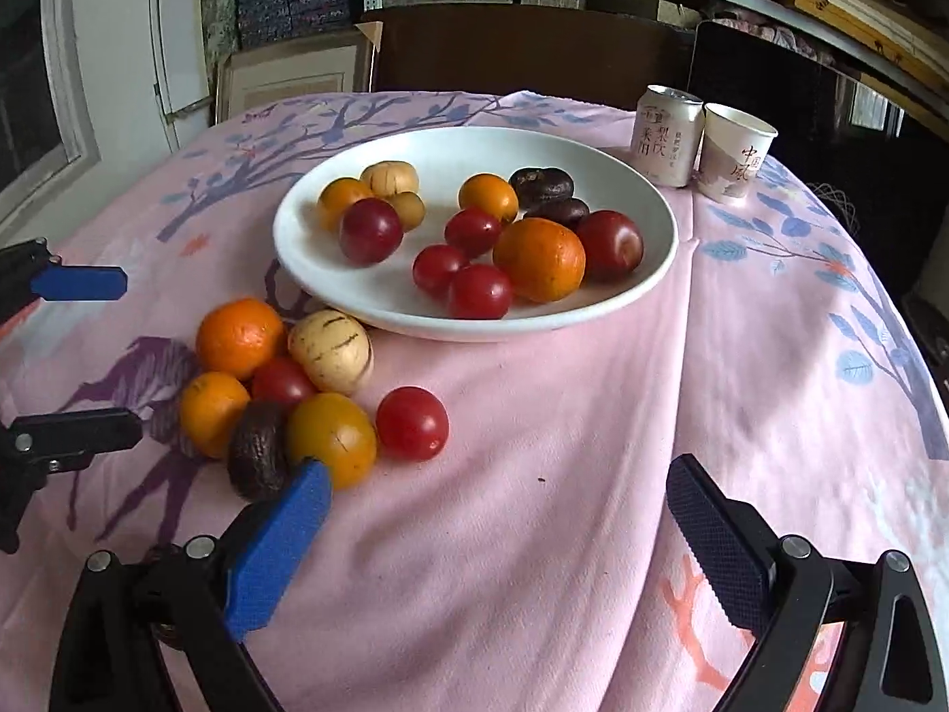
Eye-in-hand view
If a detector's box for the dark brown fruit @ <257, 462> landed squarely on the paper cup, is the box displaced to the right or left of where it belongs?

right

If a level laser beam moves upward across the image from its bottom, which of the paper cup or the orange @ <540, 253> does it cross first?

the orange

Which of the orange @ <540, 253> or the dark brown fruit @ <257, 462> would a ball rolled straight from the camera at constant speed hit first, if aimed at each in turn?

the dark brown fruit

If a radar at the camera scanned the scene, which of the paper cup or the dark brown fruit @ <257, 462> would give the longer echo delay?

the paper cup

To make 'the paper cup is ___ the camera than the orange @ <540, 253>' false, which would you put in the blank, closer to or farther from?

closer to

Turned a quarter turn clockwise, would the orange @ <540, 253> sit above the paper cup in the picture?

yes

